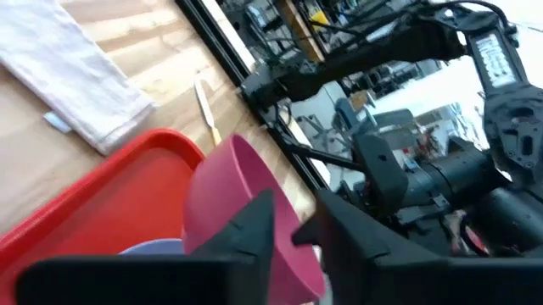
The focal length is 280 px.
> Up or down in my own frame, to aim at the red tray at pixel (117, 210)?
down
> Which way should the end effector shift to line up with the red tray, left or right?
left
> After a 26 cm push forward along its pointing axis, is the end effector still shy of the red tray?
no
